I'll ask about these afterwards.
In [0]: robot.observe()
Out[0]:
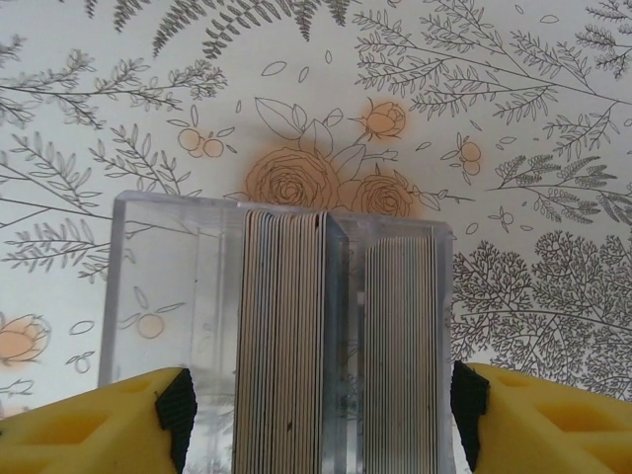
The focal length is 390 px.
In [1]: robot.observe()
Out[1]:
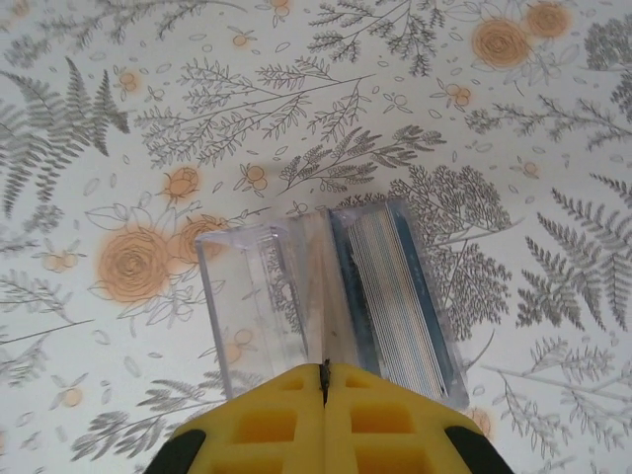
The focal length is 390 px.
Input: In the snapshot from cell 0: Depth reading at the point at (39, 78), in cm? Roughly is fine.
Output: 15 cm, roughly.
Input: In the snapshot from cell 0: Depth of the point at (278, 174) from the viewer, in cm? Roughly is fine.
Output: Depth: 17 cm.
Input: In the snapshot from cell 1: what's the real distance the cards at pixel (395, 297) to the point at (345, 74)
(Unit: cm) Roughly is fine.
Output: I get 16 cm.
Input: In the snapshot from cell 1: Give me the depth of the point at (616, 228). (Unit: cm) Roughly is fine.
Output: Depth: 24 cm.
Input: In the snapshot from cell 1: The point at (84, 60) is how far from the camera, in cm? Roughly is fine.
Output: The camera is 25 cm from the point at (84, 60).
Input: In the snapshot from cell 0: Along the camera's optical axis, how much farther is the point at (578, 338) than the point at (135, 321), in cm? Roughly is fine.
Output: Roughly 3 cm.
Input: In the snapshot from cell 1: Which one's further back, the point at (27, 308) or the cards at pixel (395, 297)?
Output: The more distant is the point at (27, 308).
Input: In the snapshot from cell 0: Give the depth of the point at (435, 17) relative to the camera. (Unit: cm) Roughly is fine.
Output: 19 cm or so.
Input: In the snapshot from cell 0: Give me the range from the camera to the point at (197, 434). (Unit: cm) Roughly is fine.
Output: Close to 15 cm.
